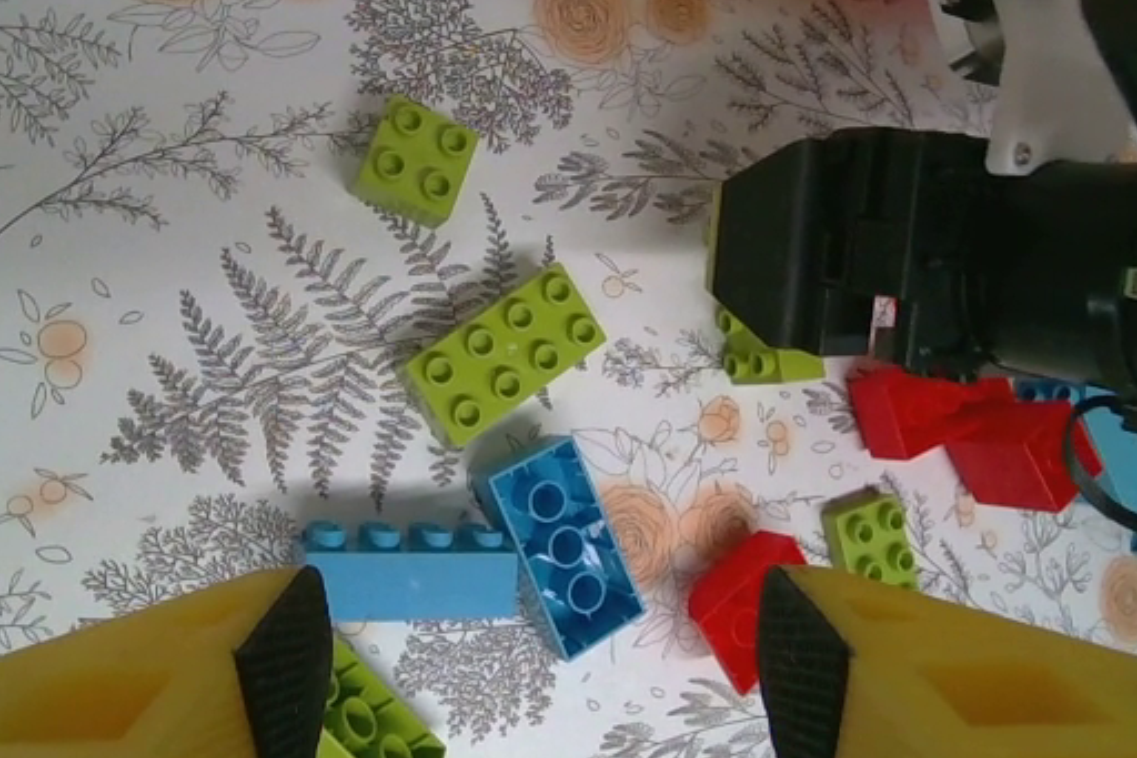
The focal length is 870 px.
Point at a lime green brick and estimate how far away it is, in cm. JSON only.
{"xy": [527, 338], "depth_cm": 28.3}
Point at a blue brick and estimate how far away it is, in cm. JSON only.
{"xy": [536, 494], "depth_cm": 28.3}
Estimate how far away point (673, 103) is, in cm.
33.8
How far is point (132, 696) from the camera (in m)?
0.070
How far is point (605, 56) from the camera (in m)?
0.329
